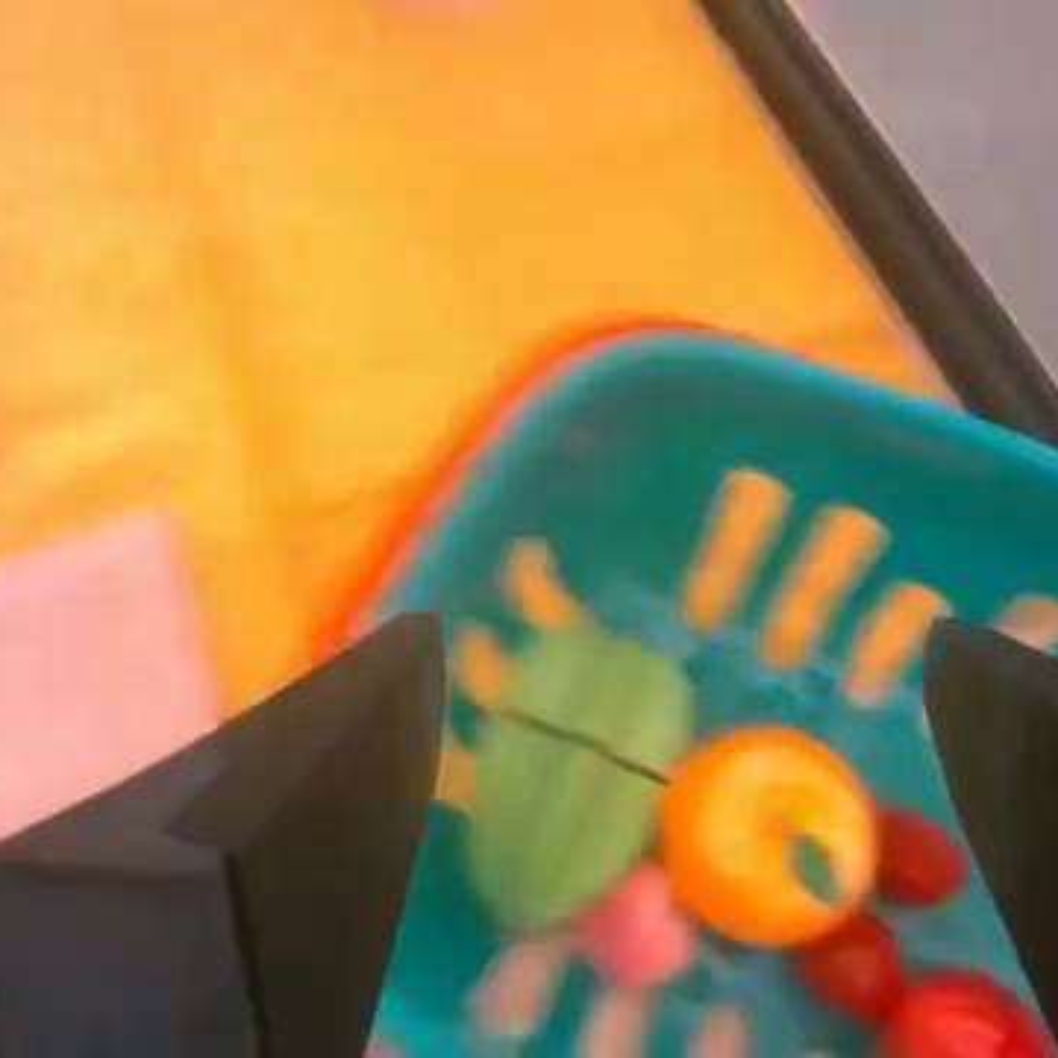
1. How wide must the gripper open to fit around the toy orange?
About 50 millimetres
